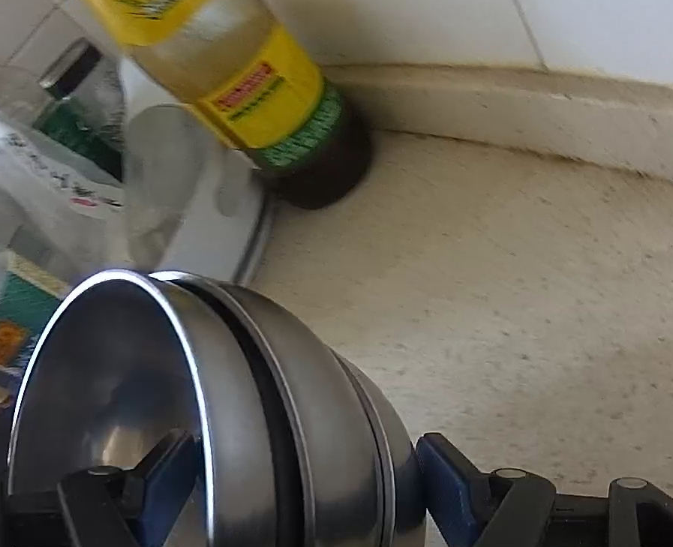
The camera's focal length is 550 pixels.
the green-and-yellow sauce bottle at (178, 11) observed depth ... 22.5 centimetres
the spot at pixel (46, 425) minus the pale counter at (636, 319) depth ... -4.7 centimetres
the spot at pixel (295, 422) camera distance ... 9.4 centimetres
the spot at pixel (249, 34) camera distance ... 24.8 centimetres
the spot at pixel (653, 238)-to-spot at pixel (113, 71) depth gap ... 19.7 centimetres
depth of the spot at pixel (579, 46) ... 20.7 centimetres
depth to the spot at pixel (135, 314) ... 15.5 centimetres
